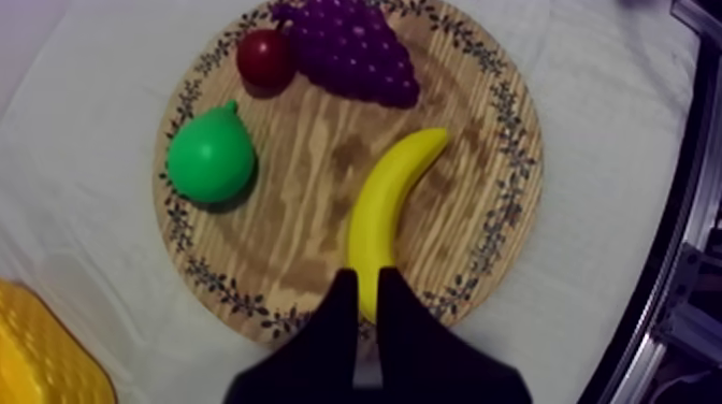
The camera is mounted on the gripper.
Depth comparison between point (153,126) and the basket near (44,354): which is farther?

Point (153,126).

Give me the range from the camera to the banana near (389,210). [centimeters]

~30 centimeters.

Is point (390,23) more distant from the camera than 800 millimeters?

No.

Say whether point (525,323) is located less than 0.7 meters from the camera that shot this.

Yes.

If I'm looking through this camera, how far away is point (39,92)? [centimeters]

~41 centimeters.

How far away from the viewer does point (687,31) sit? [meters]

~0.32 meters.

